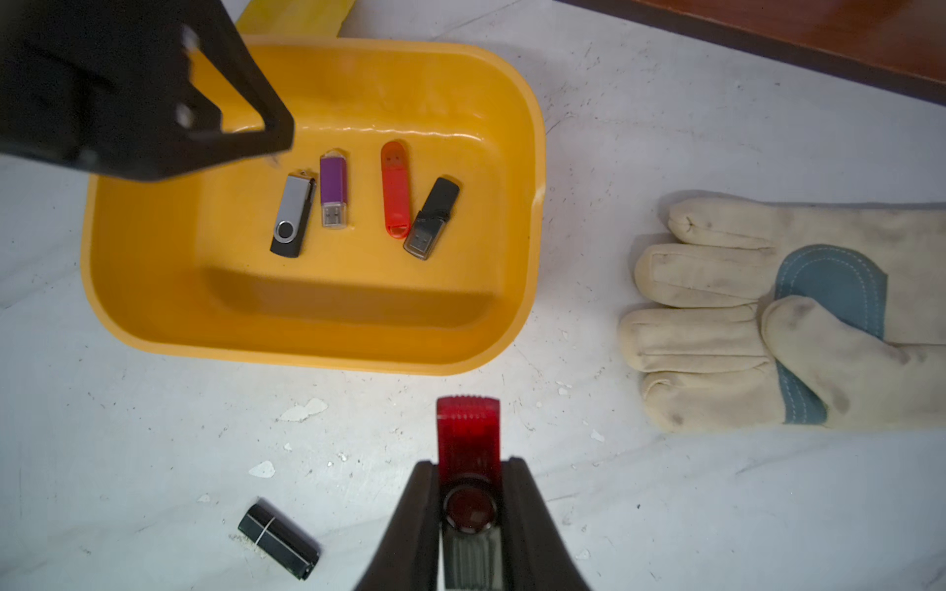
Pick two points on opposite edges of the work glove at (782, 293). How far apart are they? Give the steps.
Physical size ~ 13.2 cm
Edges: (782, 207), (782, 422)
Size in pixels = 422 - 207 = 215 px
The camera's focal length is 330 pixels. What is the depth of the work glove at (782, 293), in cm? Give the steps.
Distance = focal length * physical size / size in pixels = 330 * 13.2 / 215 = 20.3 cm
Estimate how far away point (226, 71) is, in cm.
13.2
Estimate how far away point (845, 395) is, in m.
0.20
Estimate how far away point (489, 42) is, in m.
0.25
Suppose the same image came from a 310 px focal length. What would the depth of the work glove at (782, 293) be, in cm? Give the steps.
Distance = focal length * physical size / size in pixels = 310 * 13.2 / 215 = 19.0 cm
